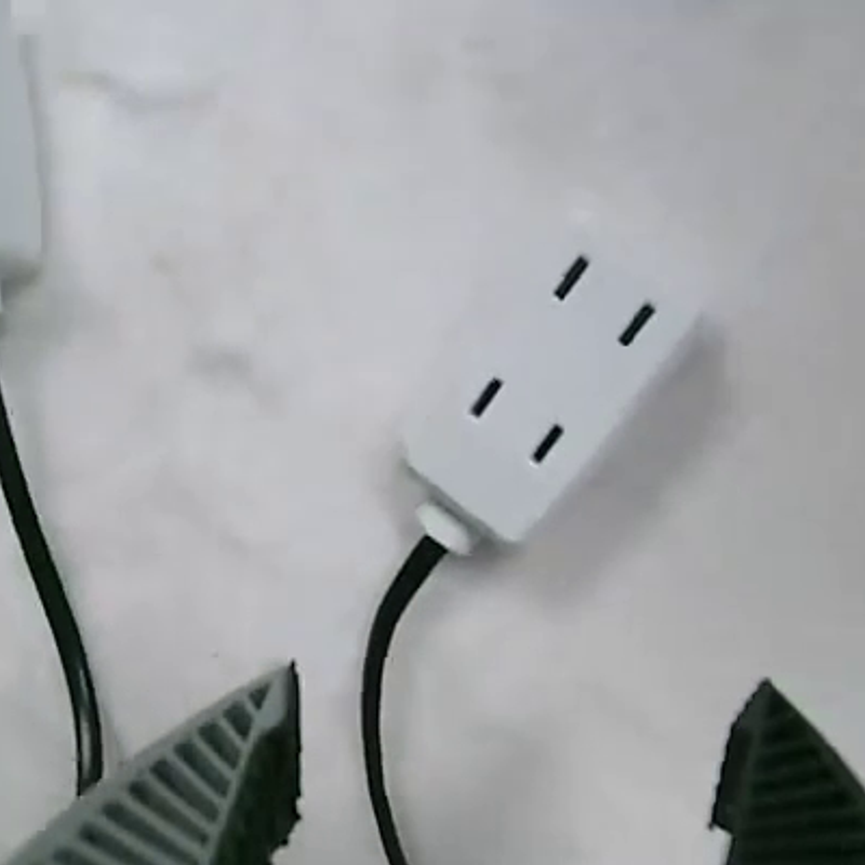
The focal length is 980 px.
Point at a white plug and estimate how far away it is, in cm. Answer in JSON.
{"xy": [565, 340], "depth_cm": 15.3}
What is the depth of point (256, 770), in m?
0.111
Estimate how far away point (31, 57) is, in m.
0.166
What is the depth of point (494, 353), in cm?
15.6
